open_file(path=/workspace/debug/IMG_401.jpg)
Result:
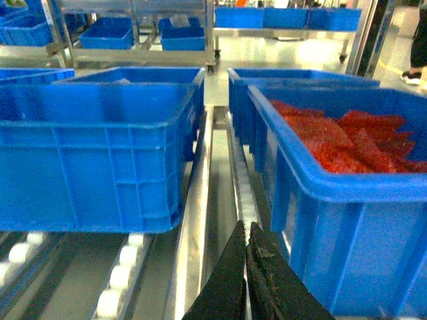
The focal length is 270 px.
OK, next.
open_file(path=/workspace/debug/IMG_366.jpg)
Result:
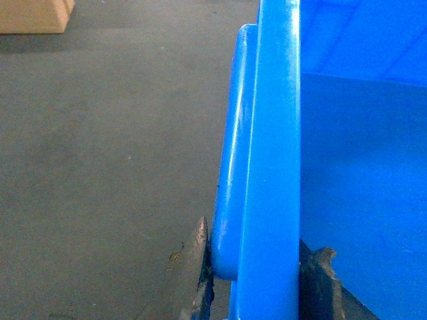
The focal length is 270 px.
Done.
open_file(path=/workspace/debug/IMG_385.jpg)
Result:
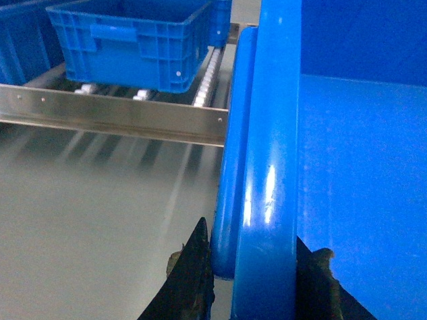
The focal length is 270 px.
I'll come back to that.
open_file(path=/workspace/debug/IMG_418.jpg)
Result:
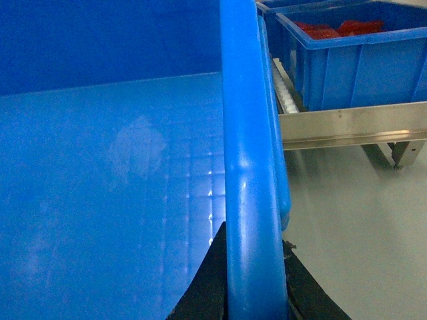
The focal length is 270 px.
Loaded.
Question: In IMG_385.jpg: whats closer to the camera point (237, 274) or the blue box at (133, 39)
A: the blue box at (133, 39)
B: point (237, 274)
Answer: B

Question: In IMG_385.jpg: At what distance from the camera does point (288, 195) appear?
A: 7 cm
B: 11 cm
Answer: A

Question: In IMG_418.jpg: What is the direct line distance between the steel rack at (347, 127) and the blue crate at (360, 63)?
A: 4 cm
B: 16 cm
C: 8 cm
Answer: B

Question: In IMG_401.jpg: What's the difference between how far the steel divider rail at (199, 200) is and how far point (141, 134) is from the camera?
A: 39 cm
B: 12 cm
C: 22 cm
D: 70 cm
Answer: B

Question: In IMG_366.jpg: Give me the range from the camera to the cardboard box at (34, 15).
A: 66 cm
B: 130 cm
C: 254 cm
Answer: A

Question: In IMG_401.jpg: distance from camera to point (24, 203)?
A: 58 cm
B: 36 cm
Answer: B

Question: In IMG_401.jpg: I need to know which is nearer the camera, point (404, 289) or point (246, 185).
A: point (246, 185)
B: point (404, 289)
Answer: B

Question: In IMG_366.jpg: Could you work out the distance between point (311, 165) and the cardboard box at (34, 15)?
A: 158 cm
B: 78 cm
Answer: B

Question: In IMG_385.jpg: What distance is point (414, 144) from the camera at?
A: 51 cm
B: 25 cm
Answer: B

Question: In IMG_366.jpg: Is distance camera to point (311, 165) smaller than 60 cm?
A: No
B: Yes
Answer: B

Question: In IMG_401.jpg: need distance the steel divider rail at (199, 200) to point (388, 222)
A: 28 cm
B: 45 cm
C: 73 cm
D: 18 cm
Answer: A

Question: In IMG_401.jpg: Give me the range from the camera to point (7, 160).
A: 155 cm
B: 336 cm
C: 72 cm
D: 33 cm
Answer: D

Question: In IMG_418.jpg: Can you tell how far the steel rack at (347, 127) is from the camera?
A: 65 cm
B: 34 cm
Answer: A

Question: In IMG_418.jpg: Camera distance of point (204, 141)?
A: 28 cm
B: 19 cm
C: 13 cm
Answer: A

